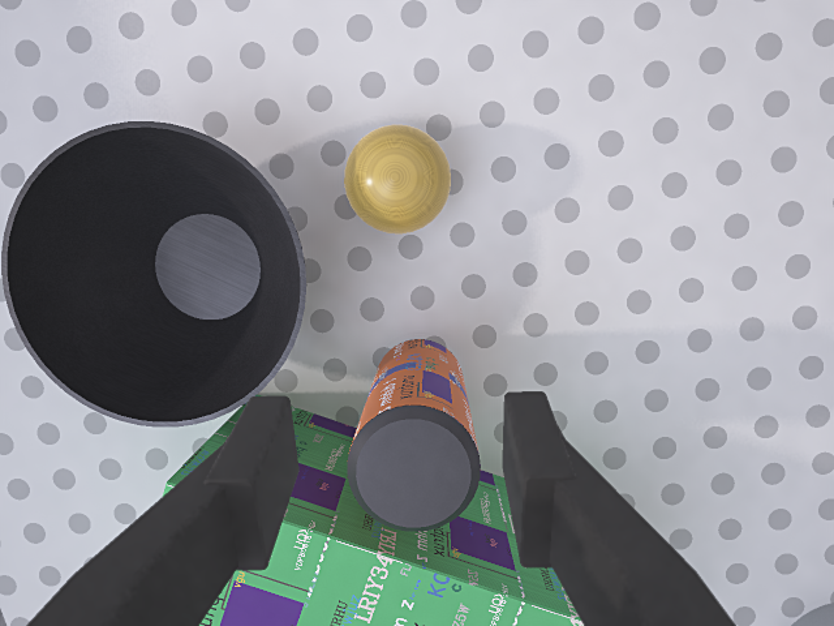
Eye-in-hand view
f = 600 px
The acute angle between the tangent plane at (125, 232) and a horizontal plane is 53°.
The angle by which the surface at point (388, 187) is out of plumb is 79°.
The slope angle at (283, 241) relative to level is 61°.
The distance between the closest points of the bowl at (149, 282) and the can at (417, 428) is 44 mm.
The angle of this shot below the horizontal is 81°.
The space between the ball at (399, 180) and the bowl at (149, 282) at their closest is 34 mm.
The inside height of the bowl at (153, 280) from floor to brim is 70 mm.
